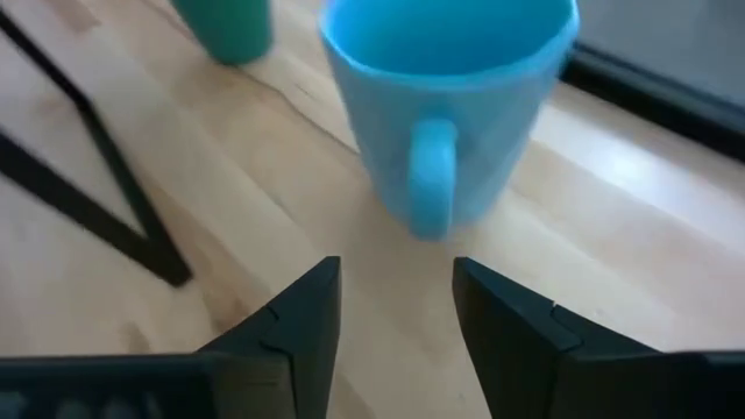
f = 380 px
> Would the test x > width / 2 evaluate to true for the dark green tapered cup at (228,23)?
no
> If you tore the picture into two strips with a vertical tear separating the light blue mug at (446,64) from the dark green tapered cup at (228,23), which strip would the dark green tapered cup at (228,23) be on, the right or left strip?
left
